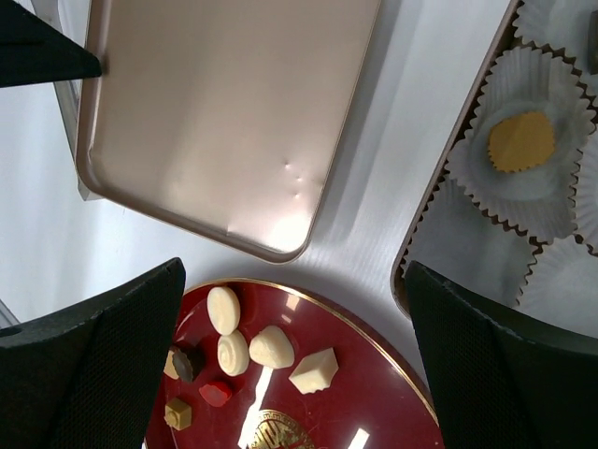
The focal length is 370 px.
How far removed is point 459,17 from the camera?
0.196m

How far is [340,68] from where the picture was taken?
21.9 cm

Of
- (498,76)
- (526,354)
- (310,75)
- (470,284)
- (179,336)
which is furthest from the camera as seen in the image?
(179,336)

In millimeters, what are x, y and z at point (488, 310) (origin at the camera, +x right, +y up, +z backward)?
(48, -22, -94)

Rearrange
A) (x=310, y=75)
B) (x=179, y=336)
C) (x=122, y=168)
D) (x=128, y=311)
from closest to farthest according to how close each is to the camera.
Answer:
(x=128, y=311) → (x=310, y=75) → (x=122, y=168) → (x=179, y=336)

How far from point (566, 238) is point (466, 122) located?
0.068 metres

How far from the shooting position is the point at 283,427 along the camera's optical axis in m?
0.291

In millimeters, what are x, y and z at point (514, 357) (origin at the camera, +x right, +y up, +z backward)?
(43, -27, -73)

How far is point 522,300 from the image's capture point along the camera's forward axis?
0.171 metres

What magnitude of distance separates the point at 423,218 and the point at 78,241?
39.7 centimetres

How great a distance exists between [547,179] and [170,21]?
0.809 feet

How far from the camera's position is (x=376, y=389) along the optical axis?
0.245m

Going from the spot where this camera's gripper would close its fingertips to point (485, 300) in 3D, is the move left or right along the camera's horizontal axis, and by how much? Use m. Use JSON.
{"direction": "right", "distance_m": 0.054}

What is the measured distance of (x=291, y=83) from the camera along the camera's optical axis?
9.02 inches

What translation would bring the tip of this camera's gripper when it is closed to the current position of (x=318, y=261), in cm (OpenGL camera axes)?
(1.5, -0.8, -11.0)

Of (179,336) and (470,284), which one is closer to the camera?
(470,284)

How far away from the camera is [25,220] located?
481mm

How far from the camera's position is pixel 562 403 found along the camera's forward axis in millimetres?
61

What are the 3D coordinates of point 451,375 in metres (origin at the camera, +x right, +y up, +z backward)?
(0.043, -0.043, -0.103)

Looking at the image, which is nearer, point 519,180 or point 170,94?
point 519,180

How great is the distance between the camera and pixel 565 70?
15.4 centimetres

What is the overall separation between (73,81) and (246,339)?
0.306 metres

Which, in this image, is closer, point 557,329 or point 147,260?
point 557,329

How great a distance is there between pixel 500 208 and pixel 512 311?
0.314ft

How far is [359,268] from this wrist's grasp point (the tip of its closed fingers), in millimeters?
104

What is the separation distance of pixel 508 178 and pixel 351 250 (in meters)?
0.102

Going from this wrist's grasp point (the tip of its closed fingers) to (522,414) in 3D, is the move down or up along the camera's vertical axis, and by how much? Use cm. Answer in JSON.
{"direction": "down", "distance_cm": 1.9}
